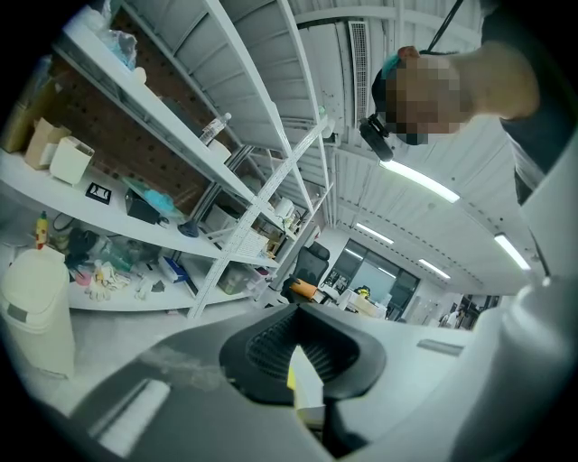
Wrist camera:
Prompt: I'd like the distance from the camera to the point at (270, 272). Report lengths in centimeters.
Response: 162.2 centimeters.

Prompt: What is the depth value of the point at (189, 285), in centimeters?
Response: 84.6 centimeters.

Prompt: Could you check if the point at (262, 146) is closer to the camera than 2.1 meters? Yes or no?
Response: Yes.

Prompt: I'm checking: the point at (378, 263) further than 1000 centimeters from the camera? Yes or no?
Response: No.

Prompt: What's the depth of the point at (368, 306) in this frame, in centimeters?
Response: 206.7 centimeters.

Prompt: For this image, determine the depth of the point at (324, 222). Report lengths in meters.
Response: 5.142 meters.

